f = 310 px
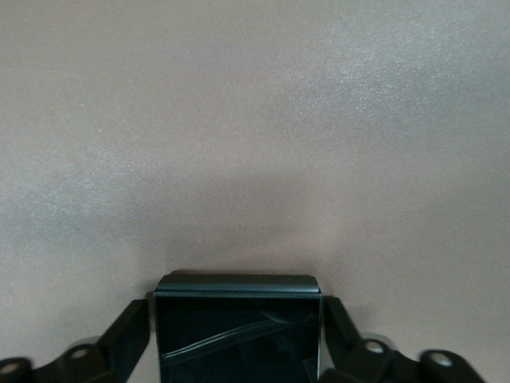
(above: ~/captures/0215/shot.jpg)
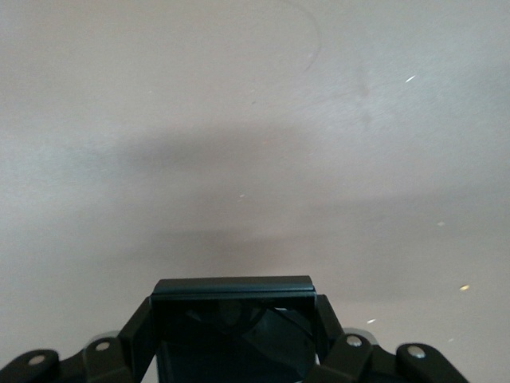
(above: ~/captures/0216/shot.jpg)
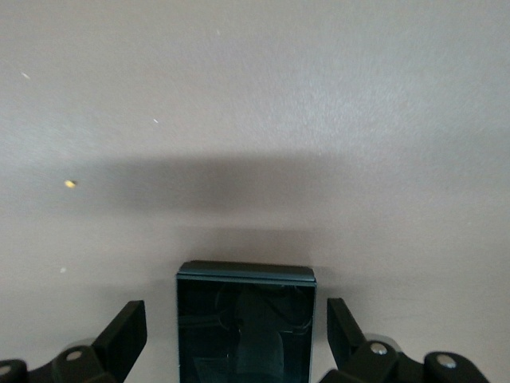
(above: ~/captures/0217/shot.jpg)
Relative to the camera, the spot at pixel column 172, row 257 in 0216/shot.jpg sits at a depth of 0.27 meters.
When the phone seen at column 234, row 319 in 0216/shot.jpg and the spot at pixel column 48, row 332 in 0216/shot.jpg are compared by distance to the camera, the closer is the phone seen at column 234, row 319 in 0216/shot.jpg.
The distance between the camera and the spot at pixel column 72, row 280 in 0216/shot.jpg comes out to 0.28 meters.
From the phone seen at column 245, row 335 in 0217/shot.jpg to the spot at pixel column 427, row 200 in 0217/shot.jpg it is 0.12 meters.
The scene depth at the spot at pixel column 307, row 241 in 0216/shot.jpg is 0.26 meters.
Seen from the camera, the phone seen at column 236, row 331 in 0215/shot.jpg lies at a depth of 0.13 meters.
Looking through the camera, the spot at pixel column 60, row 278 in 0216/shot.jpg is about 0.28 meters away.
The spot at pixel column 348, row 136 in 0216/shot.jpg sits 0.24 meters from the camera.
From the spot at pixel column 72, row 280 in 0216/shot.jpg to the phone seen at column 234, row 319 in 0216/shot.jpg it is 0.22 meters.
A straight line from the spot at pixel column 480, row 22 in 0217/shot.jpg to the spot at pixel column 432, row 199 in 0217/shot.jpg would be 0.09 meters long.
